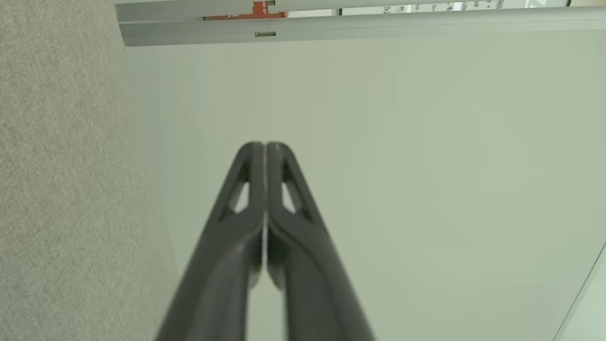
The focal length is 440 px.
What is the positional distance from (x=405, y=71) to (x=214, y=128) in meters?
0.363

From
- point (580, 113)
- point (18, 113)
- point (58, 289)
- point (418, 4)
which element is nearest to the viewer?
point (18, 113)

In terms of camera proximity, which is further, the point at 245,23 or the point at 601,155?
the point at 601,155

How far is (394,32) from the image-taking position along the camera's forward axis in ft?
2.406

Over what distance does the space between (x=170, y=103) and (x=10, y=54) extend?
0.596 m

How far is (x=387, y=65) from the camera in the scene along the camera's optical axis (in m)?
0.771

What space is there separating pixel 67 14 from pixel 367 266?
95.0 centimetres

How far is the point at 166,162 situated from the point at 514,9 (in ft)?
2.218

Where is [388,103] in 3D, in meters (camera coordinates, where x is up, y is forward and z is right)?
(0.125, 0.819, 0.156)

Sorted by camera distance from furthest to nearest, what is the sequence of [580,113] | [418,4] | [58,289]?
[580,113]
[418,4]
[58,289]

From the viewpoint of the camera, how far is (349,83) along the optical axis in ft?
2.590

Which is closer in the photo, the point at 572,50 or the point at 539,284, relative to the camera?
the point at 572,50

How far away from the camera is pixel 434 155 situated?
0.899 meters

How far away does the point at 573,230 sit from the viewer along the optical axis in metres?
1.009

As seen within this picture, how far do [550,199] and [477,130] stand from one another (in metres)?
0.243

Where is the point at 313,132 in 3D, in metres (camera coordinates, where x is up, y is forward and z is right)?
(0.076, 0.852, 0.021)

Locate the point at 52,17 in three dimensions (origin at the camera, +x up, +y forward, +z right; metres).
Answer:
(0.096, 0.254, -0.157)

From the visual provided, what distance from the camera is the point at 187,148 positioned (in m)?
0.860

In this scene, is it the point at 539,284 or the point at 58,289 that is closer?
the point at 58,289

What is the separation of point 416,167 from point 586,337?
763 mm

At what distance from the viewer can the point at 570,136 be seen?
871 millimetres

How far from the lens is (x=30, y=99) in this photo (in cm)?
22.9

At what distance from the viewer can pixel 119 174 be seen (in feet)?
1.188
